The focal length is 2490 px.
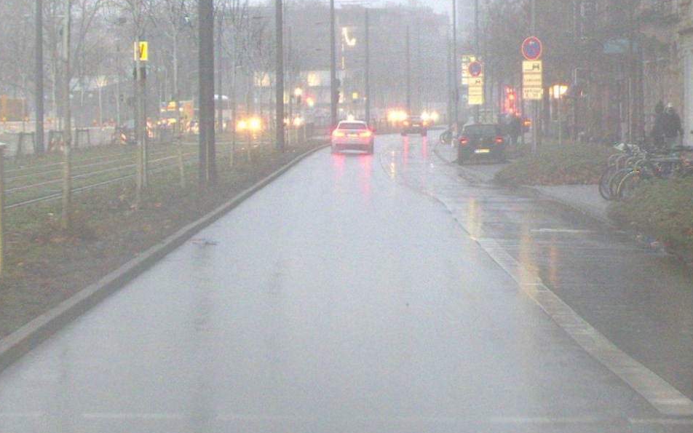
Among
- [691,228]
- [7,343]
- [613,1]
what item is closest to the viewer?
[7,343]

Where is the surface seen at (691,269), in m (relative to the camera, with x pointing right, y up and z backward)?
(4.39, -0.67, -31.72)

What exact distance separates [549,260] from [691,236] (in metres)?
32.7

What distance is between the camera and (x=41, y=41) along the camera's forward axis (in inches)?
2141

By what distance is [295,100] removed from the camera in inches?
2155

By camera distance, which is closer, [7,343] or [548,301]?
[7,343]

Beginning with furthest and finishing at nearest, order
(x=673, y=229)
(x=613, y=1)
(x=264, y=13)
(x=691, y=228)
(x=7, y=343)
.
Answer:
1. (x=613, y=1)
2. (x=264, y=13)
3. (x=673, y=229)
4. (x=691, y=228)
5. (x=7, y=343)

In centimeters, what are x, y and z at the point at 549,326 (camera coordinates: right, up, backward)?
(527, -283, -6487)

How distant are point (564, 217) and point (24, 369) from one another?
50.3m

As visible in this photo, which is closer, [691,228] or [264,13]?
[691,228]

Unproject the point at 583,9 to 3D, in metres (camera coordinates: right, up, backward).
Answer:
(6.15, 5.34, -64.55)

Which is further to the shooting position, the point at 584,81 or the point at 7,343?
the point at 584,81

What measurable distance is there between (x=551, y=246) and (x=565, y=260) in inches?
22.1

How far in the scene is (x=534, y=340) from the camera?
213 ft

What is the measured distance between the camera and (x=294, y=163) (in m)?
54.9

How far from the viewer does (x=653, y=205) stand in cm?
3834

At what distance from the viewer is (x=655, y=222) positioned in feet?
118

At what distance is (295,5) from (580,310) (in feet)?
47.4

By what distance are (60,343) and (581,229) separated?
48.7 meters

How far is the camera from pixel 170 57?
5428cm

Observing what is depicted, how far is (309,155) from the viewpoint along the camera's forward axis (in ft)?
180

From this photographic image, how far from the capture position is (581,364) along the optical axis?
6470cm

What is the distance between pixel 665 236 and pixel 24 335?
1966cm
